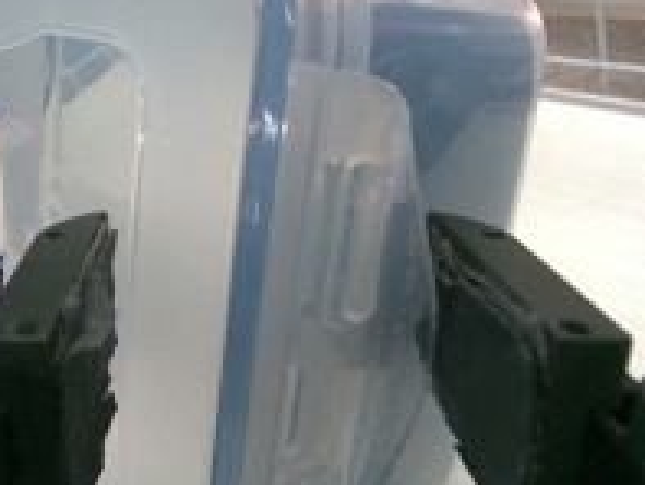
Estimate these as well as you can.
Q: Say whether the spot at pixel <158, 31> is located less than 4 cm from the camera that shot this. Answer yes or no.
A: no
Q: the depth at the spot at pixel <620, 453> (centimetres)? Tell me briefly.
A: From the viewpoint of this photo, the spot at pixel <620, 453> is 7.4 cm away.
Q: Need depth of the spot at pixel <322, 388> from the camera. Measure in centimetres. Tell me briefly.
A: Relative to the camera, the spot at pixel <322, 388> sits at a depth of 8.9 cm.
